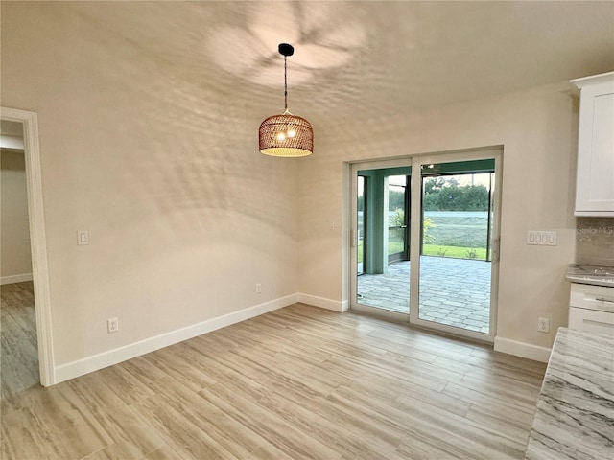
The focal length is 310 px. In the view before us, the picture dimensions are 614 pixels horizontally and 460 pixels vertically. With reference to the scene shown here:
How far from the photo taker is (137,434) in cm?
202

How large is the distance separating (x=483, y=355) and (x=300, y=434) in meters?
2.07

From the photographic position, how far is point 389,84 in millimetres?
3029

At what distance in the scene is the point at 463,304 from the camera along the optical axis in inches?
159

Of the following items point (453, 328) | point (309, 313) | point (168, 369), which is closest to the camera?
point (168, 369)

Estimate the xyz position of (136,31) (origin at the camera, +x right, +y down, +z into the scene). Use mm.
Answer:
(-1430, -1671, 2596)

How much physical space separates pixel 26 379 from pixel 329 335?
2.81m

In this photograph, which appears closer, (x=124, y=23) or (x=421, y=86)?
(x=124, y=23)

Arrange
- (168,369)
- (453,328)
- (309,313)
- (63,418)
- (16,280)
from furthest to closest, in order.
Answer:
1. (16,280)
2. (309,313)
3. (453,328)
4. (168,369)
5. (63,418)

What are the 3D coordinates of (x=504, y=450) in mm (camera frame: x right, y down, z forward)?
(1176, 1319, 1844)

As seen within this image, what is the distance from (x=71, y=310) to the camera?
2656 millimetres

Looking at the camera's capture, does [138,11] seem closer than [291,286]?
Yes

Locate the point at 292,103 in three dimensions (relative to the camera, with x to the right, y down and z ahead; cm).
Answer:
(-18, -151, 369)

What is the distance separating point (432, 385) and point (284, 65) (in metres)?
3.05

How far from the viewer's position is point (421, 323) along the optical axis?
3805mm

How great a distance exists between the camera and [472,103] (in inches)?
125

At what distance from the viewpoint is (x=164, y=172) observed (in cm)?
321

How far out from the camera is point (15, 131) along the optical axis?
184 inches

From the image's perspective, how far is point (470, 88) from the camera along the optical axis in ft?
9.68

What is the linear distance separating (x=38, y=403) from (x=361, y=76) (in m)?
3.79

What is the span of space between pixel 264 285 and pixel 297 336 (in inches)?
41.4

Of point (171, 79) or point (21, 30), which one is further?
point (171, 79)

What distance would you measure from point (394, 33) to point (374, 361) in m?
2.77
